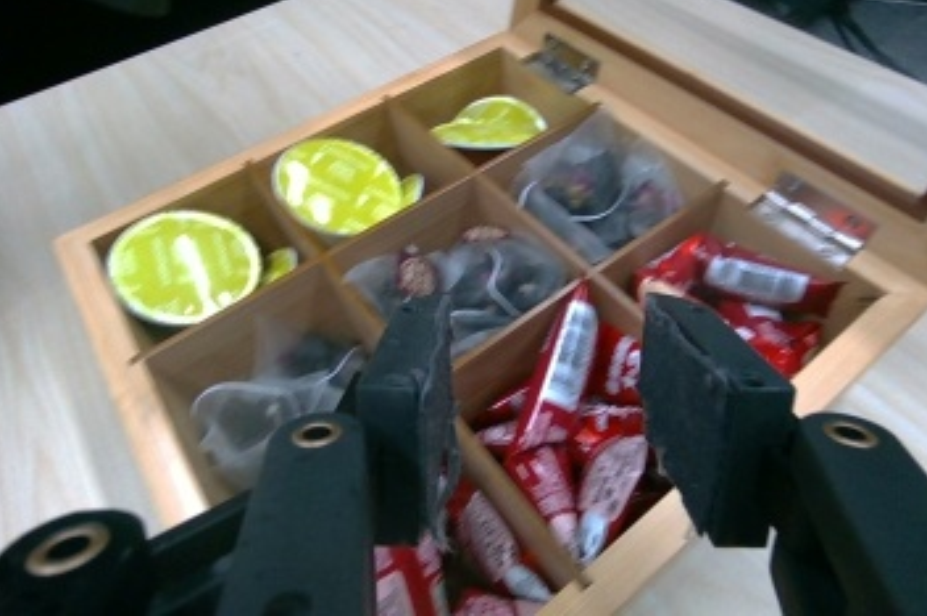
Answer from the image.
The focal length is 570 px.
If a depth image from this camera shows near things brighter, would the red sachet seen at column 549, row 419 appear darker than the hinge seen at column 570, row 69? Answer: No
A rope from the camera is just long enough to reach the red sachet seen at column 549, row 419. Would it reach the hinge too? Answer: No
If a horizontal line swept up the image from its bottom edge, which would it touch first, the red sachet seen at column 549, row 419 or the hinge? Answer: The red sachet
